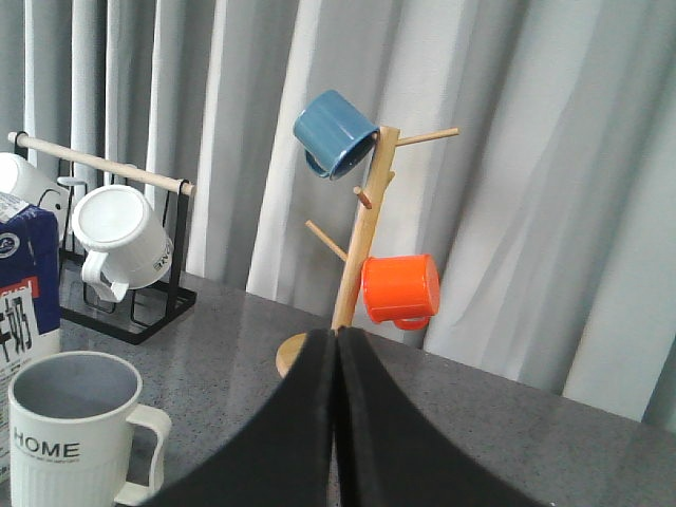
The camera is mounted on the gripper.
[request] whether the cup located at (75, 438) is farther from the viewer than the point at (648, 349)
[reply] no
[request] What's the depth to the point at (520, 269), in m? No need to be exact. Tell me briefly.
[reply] From the lens, the point at (520, 269) is about 0.64 metres away.
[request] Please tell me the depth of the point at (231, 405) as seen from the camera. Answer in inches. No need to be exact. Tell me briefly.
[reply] The camera is separated from the point at (231, 405) by 21 inches.
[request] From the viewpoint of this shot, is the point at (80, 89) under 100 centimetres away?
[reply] yes
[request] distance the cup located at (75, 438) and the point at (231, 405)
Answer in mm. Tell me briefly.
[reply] The estimated distance from the point at (231, 405) to the cup located at (75, 438) is 208 millimetres.
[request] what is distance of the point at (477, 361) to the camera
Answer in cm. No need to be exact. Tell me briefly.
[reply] From where the picture was taken, the point at (477, 361) is about 69 centimetres away.
